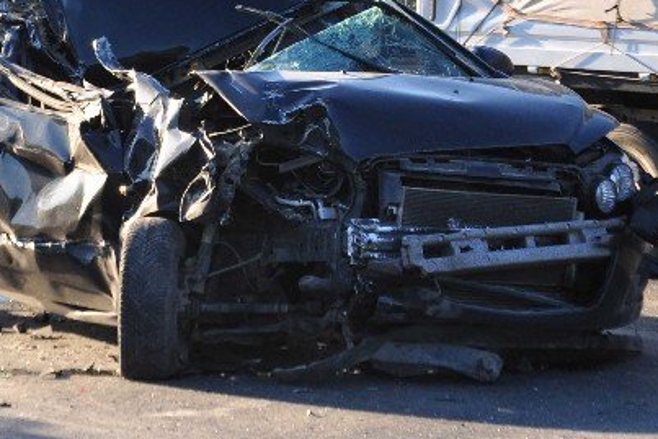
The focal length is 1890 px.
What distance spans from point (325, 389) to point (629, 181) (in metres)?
1.46

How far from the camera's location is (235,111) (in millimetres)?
7390

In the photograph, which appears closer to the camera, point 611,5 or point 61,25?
point 61,25

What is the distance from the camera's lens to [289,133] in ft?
23.5

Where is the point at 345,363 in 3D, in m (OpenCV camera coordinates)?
(0.06, 0.55, 7.21)

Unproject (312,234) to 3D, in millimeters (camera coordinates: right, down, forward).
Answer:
(-62, 55, 7101)

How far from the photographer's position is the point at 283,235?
23.5 ft

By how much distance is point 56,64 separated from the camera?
8358 millimetres

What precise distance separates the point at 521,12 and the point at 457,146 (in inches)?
191

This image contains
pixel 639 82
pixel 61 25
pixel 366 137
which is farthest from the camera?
pixel 639 82

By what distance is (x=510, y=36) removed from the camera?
11.9 metres

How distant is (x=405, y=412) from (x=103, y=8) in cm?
264

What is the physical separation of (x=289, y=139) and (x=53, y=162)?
1.21m

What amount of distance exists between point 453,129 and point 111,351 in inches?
75.2

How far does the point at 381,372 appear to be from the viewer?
24.7ft

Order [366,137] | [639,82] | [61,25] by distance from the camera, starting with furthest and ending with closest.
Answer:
[639,82], [61,25], [366,137]

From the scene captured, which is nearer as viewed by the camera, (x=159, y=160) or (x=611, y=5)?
(x=159, y=160)

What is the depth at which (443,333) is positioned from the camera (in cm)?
727

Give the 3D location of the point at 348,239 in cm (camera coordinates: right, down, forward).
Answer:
(7, 7, 705)

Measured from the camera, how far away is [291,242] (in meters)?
7.16

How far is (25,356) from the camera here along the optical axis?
808 centimetres

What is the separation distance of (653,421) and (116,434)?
192cm
